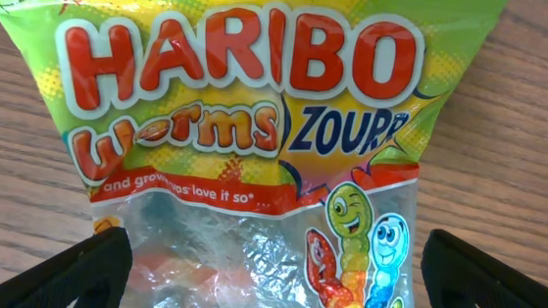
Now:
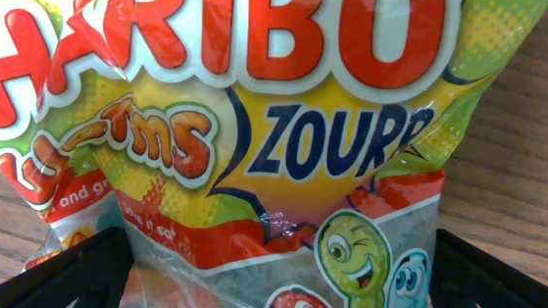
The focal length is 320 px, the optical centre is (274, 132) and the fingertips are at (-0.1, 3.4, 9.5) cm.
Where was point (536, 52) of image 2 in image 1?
[468, 78]
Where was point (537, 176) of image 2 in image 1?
[474, 171]
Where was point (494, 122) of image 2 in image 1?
[441, 131]
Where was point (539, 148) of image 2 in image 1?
[475, 150]
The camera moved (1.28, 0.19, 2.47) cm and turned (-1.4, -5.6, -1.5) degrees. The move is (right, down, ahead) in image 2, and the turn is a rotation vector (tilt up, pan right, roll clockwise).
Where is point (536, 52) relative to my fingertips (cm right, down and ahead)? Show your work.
Match in image 1: (468, 78)
Lens distortion: small
Corrected for the turn = (468, 78) rotated by (1.4, 5.6, 1.5) degrees = (516, 72)
Disparity in x = 516 - 536 = -20 px
Pixels from centre = 516 - 274 = 242 px
Depth = (focal length × move right - pixels from centre × move ahead) / disparity = (320 × 1.28 - 242 × 2.47) / (-20) = (409.6 - 597.74) / (-20) = -188.14 / (-20) = 9.4 cm
Right of the camera = (x - centre x) × depth / focal length = (536 - 274) × 9.4 / 320 = 7.7 cm
Down from the camera = (y - centre y) × depth / focal length = (52 - 132) × 9.4 / 320 = -2.4 cm
Offset = (right, down, depth) - fingertips = (7.7, -2.4, 9.4) - (-0.1, 3.4, 9.5) = (7.8, -5.8, -0.1) cm
Would the fingertips close on that exact spot? no
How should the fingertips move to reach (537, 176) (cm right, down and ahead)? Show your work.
Match in image 1: (474, 171)
Lens distortion: small
Corrected for the turn = (474, 171) rotated by (1.4, 5.6, 1.5) degrees = (519, 172)
Disparity in x = 519 - 537 = -18 px
Pixels from centre = 519 - 274 = 245 px
Depth = (focal length × move right - pixels from centre × move ahead) / disparity = (320 × 1.28 - 245 × 2.47) / (-18) = (409.6 - 605.15) / (-18) = -195.55 / (-18) = 10.9 cm
Right of the camera = (x - centre x) × depth / focal length = (537 - 274) × 10.9 / 320 = 9.0 cm
Down from the camera = (y - centre y) × depth / focal length = (176 - 132) × 10.9 / 320 = 1.5 cm
Offset = (right, down, depth) - fingertips = (9.0, 1.5, 10.9) - (-0.1, 3.4, 9.5) = (9.1, -1.9, 1.4) cm
Would the fingertips close on that exact spot? no
